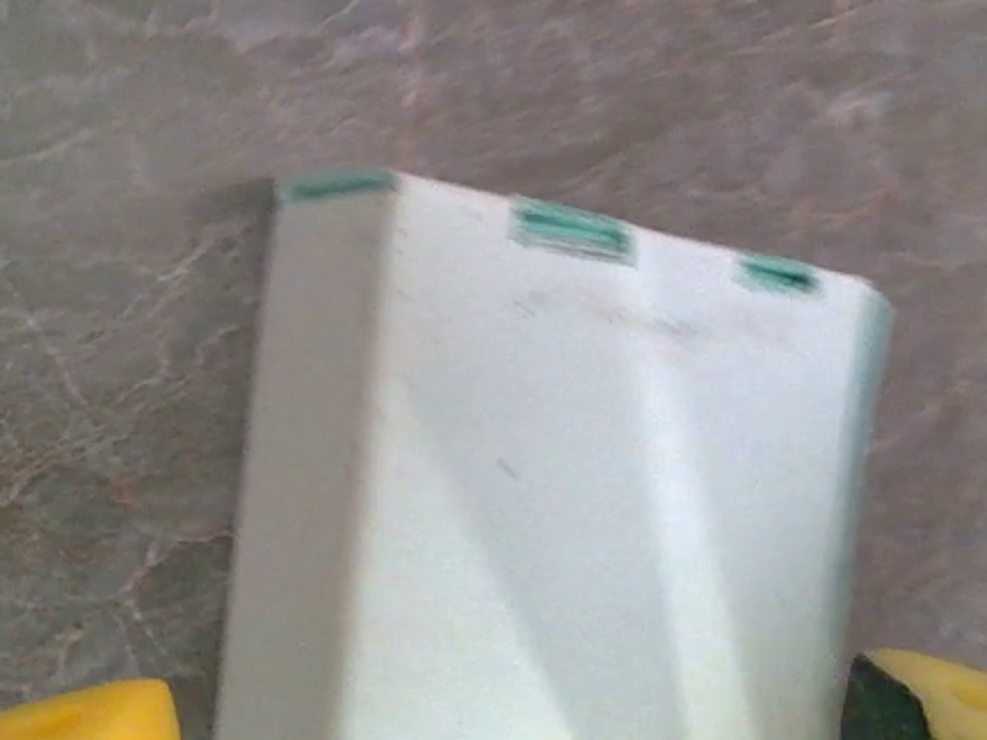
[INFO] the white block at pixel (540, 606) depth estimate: 12.8 cm
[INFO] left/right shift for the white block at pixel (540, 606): right 0.5 cm
